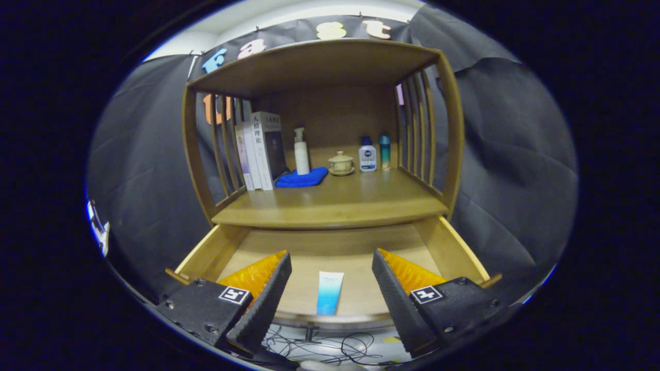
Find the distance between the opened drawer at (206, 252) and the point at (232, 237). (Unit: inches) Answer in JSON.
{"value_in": 4.3}
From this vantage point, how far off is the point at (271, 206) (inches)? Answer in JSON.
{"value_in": 14.6}
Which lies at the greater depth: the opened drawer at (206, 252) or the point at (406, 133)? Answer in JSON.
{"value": "point at (406, 133)"}
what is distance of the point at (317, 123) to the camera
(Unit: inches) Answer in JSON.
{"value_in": 21.9}
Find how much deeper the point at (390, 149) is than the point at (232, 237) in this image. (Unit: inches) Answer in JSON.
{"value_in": 8.3}
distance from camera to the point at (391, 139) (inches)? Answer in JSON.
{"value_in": 22.3}
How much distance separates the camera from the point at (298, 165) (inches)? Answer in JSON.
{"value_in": 22.4}
